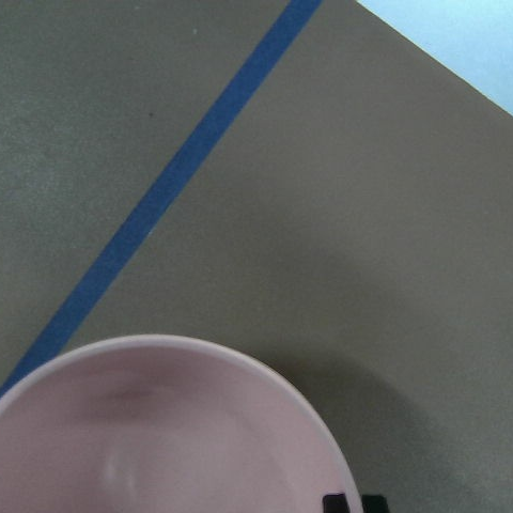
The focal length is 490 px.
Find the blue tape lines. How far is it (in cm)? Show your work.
Position in the image: (171, 181)
Edge pixels: (134, 209), (155, 225)
Apparent span = sqrt((155 - 134)^2 + (225 - 209)^2) = 26 px
Real span ≈ 1.0 cm
Distance = focal length * real span / apparent span = 490 * 1.0 / 26 = 18.8 cm
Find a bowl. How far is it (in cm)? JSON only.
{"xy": [150, 426], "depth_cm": 18.5}
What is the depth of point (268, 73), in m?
0.191
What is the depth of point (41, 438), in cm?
16.8
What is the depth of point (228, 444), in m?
0.187
